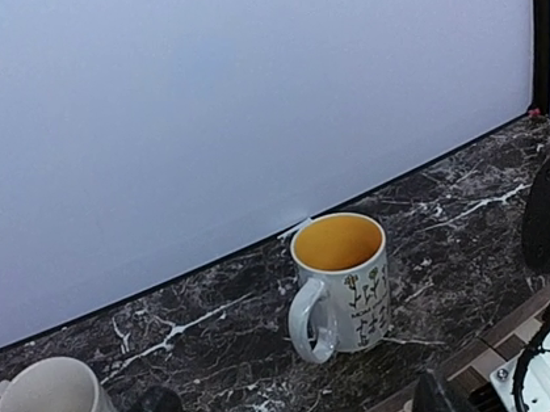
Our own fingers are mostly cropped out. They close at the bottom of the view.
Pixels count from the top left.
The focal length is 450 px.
Moving straight along its axis, the tool tip reaches the level of the white mug at (339, 252) after 308 mm.
Relative to the end effector, the white mug at (339, 252) falls on the right.
